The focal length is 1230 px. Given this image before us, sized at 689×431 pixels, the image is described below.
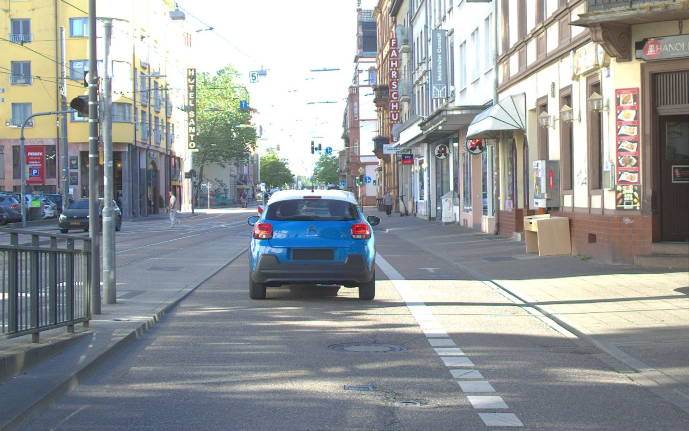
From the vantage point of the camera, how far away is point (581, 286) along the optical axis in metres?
18.7

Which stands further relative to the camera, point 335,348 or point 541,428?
point 335,348

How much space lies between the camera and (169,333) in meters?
13.5

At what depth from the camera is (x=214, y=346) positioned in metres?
12.5

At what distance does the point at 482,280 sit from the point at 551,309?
4519 millimetres

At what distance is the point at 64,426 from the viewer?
792cm

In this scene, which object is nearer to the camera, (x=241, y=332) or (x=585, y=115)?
(x=241, y=332)

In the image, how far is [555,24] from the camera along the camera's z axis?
27.6m

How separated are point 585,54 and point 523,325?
1126 cm

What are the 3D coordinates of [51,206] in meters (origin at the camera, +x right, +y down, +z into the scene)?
(-15.59, -0.23, 65.93)

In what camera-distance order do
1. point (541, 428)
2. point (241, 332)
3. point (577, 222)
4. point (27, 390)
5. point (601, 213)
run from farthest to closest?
point (577, 222) > point (601, 213) > point (241, 332) > point (27, 390) > point (541, 428)

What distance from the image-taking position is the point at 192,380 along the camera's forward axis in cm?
1000

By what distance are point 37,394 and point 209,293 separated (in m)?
9.40

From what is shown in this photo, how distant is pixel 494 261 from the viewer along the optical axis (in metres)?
25.5

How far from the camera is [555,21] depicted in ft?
94.4

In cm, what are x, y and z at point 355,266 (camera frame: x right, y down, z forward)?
(17, 70, 1568)

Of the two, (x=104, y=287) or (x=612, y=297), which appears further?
(x=612, y=297)

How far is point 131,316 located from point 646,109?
10716mm

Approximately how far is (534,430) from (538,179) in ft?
75.0

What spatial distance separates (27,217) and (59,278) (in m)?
52.2

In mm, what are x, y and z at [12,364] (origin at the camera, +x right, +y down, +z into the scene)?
(-2420, 1115, 9014)

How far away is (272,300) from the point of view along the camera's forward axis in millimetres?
16164

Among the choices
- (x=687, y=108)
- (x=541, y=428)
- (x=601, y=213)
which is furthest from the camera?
(x=601, y=213)
